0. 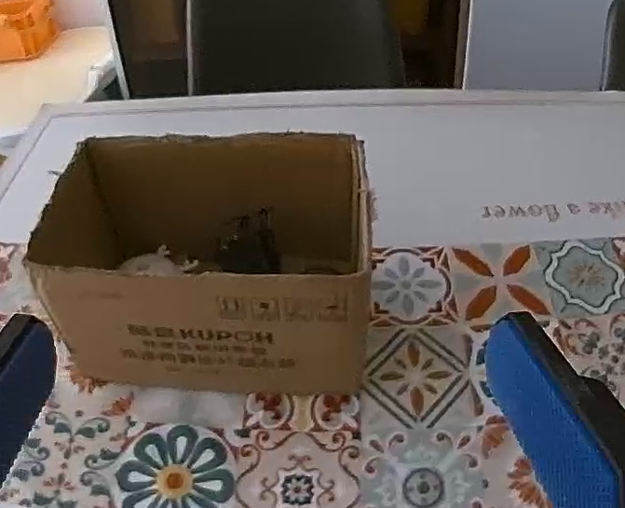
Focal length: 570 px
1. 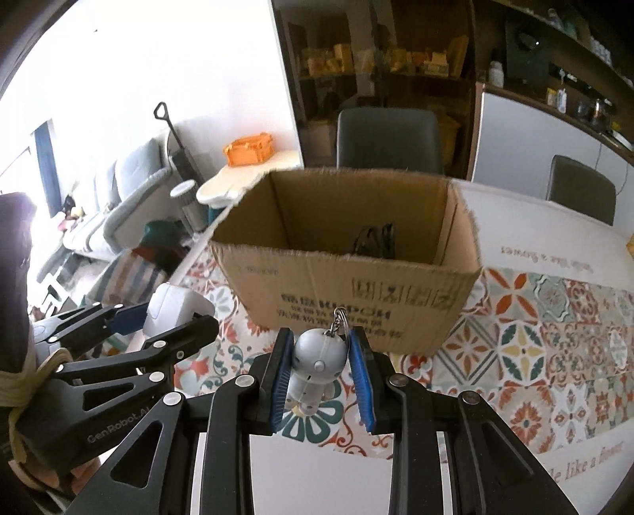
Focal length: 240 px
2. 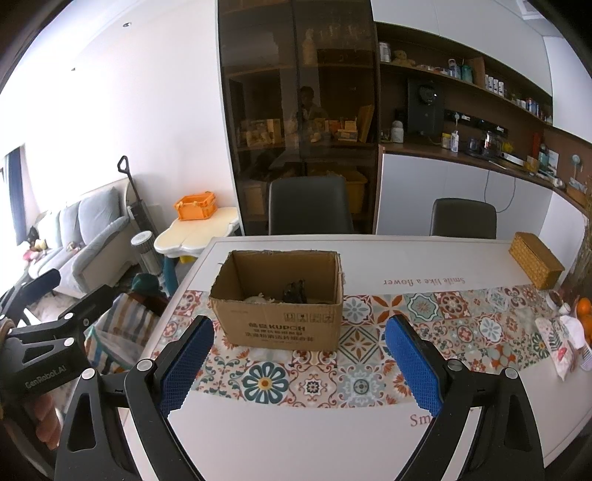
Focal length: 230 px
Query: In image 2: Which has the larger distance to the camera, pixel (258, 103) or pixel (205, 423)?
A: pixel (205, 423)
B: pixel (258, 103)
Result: B: pixel (258, 103)
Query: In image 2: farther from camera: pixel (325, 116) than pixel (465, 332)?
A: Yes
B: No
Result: A: Yes
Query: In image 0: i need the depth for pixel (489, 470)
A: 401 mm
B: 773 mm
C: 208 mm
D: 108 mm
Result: A: 401 mm
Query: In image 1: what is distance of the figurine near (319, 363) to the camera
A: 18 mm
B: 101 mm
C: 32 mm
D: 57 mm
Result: B: 101 mm
